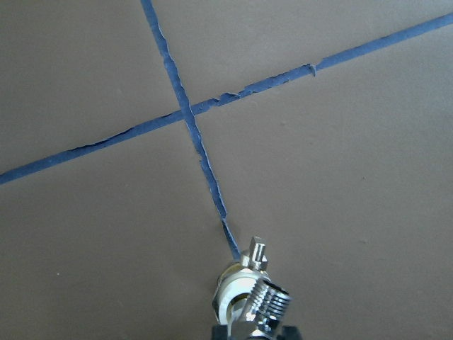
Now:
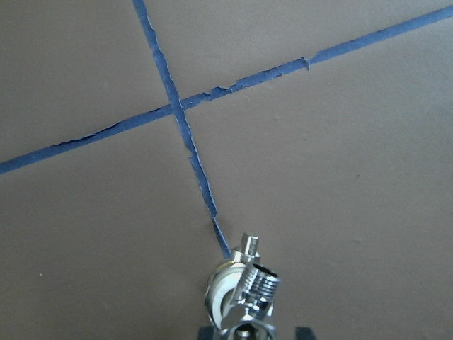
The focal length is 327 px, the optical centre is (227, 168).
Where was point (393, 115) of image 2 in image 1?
[398, 120]
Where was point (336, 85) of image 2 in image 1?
[341, 90]
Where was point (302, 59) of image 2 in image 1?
[308, 65]
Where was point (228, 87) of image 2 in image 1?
[237, 93]
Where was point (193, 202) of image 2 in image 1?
[203, 204]
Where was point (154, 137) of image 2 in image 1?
[166, 142]
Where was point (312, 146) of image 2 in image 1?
[318, 149]
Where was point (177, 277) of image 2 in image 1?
[188, 276]
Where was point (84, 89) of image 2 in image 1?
[98, 96]
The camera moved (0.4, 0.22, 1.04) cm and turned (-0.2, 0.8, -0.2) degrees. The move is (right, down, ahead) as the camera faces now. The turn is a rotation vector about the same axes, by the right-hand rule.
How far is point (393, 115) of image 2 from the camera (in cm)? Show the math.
Match in image 1: (398, 120)
Lens distortion: small
Without the rotation = (398, 120) rotated by (0.2, -0.8, 0.2) degrees = (392, 120)
Disparity in y = 120 - 115 = 5 px, too small to triangulate
Depth by eye ~ 29.6 cm
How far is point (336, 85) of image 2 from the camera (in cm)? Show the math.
Match in image 1: (341, 90)
Lens distortion: small
Without the rotation = (341, 90) rotated by (0.2, -0.8, 0.2) degrees = (336, 90)
Disparity in y = 90 - 85 = 5 px, too small to triangulate
Depth by eye ~ 30.0 cm
